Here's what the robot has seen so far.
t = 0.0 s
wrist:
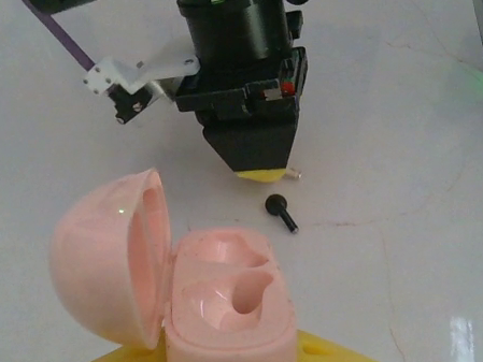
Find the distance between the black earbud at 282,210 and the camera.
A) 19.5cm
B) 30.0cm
B
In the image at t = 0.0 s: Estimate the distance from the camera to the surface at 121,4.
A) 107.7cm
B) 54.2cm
B
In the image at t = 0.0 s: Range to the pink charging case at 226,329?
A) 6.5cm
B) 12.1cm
A
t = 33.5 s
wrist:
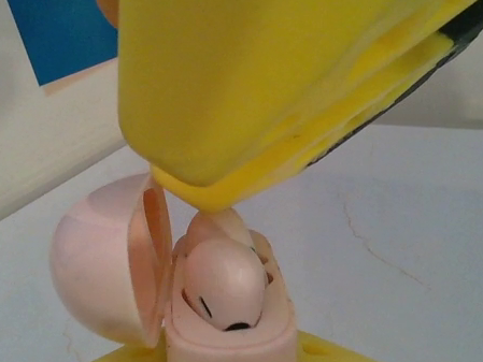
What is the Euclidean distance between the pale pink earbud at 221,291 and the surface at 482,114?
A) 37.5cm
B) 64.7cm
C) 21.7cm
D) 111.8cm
B
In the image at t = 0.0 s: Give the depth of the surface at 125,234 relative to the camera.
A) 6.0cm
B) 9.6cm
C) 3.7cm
A
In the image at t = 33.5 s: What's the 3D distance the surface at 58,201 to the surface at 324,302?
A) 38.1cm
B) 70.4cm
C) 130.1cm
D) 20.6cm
A
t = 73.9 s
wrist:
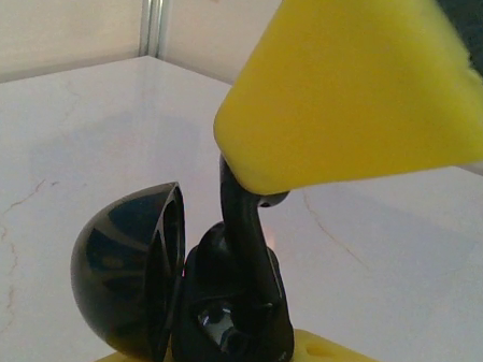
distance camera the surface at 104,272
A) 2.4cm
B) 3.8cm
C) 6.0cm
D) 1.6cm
C
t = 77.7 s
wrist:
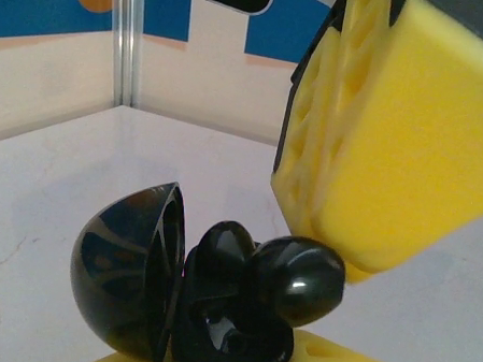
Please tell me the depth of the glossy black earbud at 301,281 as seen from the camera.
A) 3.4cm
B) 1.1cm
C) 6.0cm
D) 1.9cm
C
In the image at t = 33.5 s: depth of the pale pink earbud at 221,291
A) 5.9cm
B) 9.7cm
A
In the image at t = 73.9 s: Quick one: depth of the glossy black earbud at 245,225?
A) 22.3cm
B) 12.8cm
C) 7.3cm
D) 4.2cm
C
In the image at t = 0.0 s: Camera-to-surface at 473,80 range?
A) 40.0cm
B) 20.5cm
A
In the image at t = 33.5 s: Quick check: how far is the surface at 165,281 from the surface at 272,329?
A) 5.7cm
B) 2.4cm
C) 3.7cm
B
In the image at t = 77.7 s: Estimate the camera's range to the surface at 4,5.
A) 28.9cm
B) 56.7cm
B
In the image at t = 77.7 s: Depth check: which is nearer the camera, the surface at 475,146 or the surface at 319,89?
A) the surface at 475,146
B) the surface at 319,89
A
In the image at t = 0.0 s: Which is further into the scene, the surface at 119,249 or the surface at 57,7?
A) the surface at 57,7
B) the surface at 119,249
A
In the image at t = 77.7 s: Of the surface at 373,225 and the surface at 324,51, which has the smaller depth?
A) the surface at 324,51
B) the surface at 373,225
B
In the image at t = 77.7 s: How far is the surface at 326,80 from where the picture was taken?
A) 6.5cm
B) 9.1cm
B
